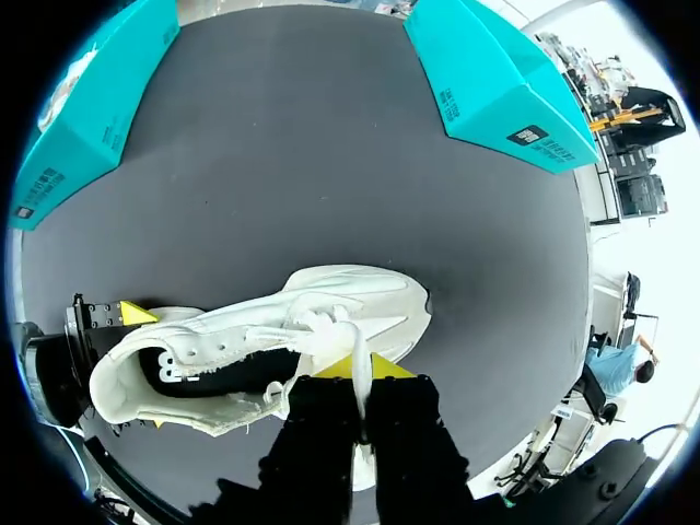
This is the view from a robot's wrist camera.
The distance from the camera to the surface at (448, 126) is 9.7 inches.
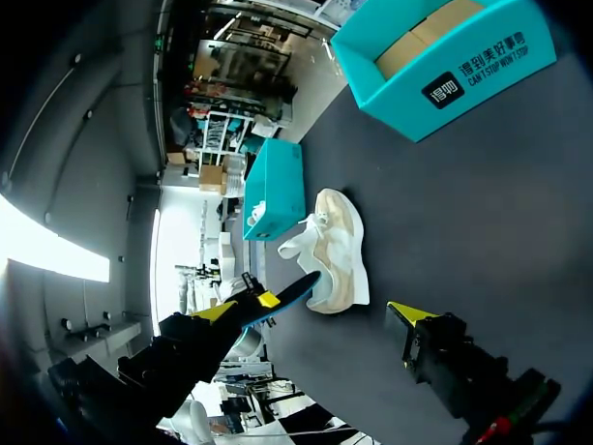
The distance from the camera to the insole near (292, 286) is 15.3 inches.
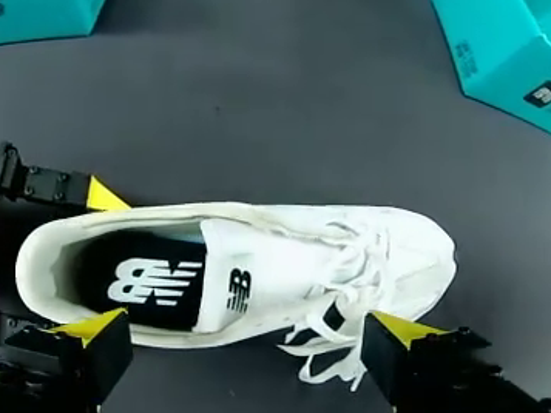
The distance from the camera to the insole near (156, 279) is 7.5 inches.
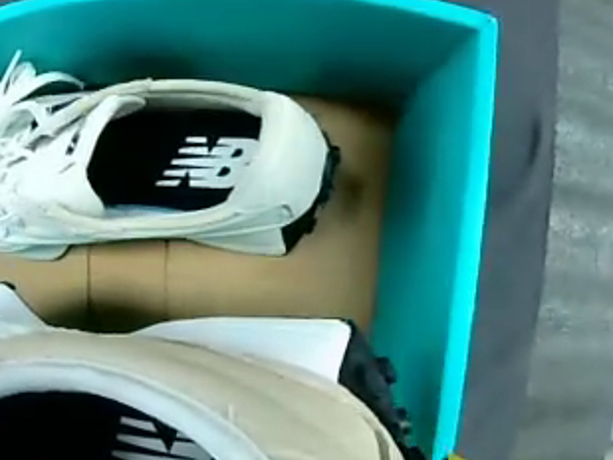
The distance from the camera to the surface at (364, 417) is 3.5 inches.
